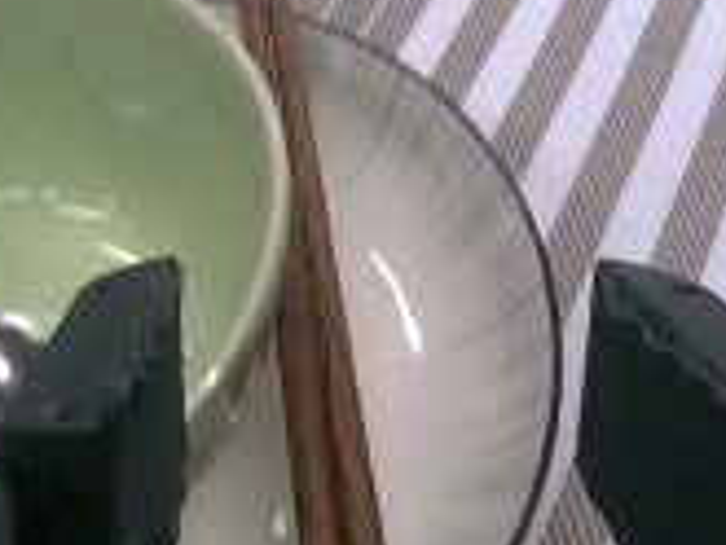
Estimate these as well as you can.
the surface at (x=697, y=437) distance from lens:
7.7cm
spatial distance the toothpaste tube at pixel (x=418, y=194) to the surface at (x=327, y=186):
no toothpaste tube visible
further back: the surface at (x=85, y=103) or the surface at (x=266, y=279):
the surface at (x=85, y=103)
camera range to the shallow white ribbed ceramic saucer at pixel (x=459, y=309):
19.7cm
